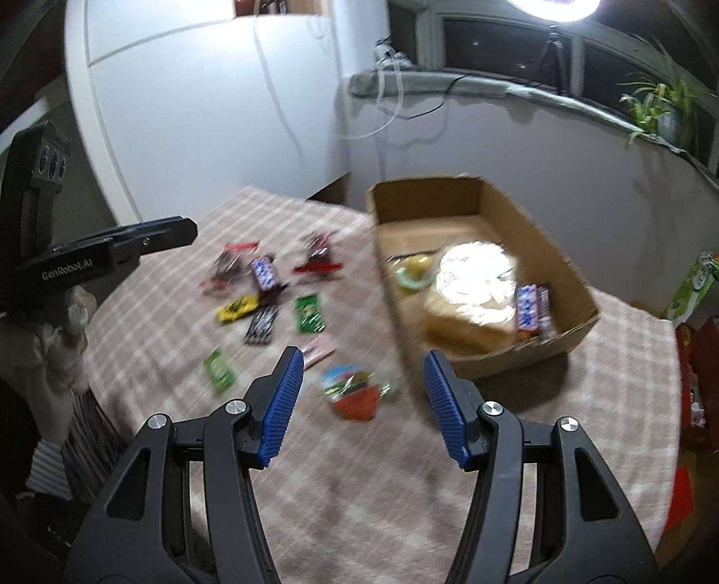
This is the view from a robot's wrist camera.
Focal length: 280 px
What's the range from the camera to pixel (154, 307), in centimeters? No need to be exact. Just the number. 30
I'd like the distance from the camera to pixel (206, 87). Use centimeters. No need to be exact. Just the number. 36
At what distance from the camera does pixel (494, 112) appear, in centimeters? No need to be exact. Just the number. 48
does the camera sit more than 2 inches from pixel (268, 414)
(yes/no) Yes.
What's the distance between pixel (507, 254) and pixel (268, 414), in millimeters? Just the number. 261
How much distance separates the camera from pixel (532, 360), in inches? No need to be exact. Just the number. 7
